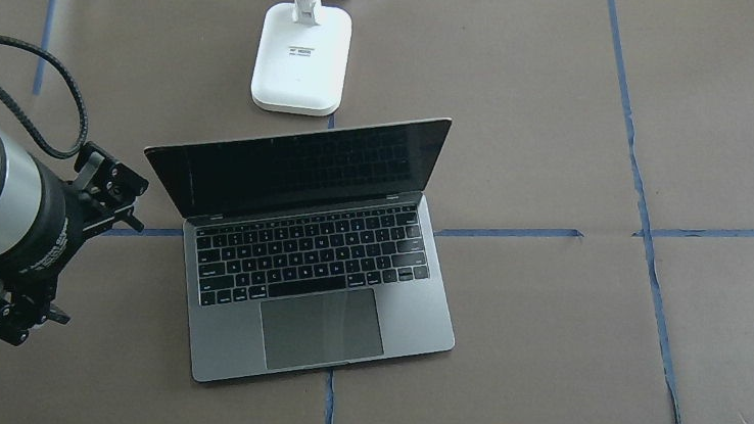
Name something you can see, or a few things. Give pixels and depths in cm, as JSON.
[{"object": "grey laptop", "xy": [248, 208], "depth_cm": 89.5}, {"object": "white desk lamp", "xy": [300, 63], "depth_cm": 96.5}]
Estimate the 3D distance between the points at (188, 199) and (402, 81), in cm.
33.8
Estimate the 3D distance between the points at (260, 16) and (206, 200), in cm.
31.1
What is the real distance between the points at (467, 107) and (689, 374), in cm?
44.4
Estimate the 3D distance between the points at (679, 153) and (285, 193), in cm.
52.0
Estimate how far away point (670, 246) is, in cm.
89.5
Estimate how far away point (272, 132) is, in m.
0.934
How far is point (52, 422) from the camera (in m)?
0.813
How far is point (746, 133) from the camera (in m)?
0.954
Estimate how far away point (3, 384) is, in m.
0.823
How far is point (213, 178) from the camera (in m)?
0.894
